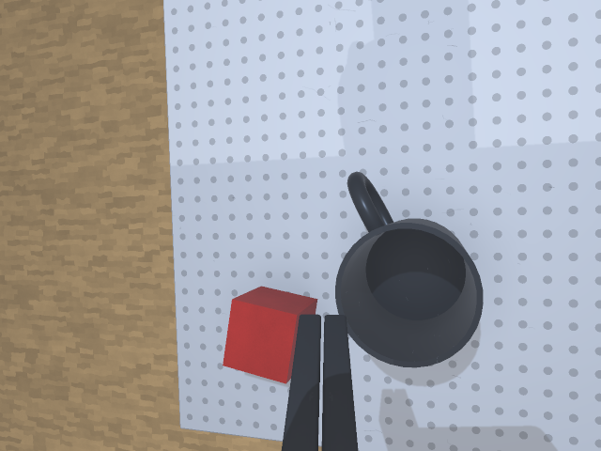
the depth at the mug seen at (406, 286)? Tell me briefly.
27.4 centimeters from the camera.
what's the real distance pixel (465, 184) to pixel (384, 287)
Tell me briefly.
Around 8.9 centimeters, point to point.
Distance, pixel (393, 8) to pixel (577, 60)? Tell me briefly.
approx 12.2 centimeters
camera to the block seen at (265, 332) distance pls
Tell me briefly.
The depth is 26.4 centimeters.
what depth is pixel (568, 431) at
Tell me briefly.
Approximately 24.8 centimeters.
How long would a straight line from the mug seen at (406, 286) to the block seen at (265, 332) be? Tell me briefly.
approx 10.0 centimeters
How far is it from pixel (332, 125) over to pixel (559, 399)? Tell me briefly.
The distance is about 23.7 centimeters.
